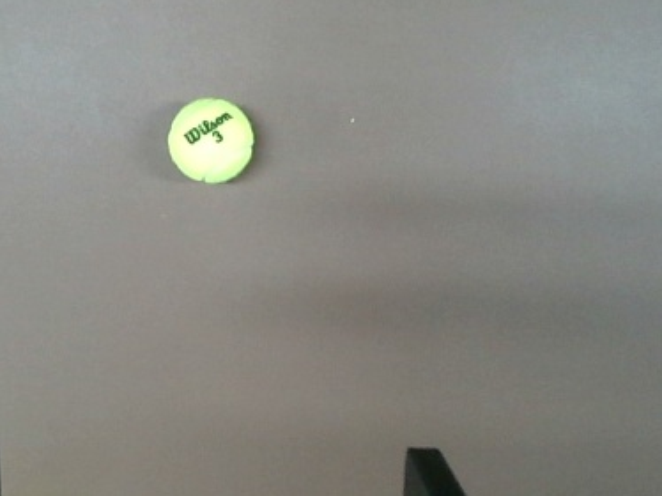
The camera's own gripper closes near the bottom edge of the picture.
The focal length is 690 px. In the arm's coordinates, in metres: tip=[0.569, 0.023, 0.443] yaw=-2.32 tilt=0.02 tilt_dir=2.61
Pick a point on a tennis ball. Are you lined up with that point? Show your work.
Tennis ball: pixel (211, 131)
Spot straight below the gripper: (233, 244)
Gap right in the image ≈ -0.013 m
Gap up in the image ≈ 0.097 m
Image right, in the arm's axes = (cos(yaw), sin(yaw)) = (cos(-2.32), sin(-2.32)) = (-0.681, -0.732)
Image up, in the arm's axes = (-sin(yaw), cos(yaw)) = (0.732, -0.681)
Move = gap right × image right + gap up × image up = -0.013 × (-0.681, -0.732) + 0.097 × (0.732, -0.681) = (0.080, -0.057) m
Target = tip + move = (0.569, 0.023) + (0.080, -0.057) = (0.649, -0.034) m
Distance to move = √(0.080² + (-0.057)²) = 0.098 m
Lined up (within 0.02 m)? 0.098 ≥ 0.02, so no
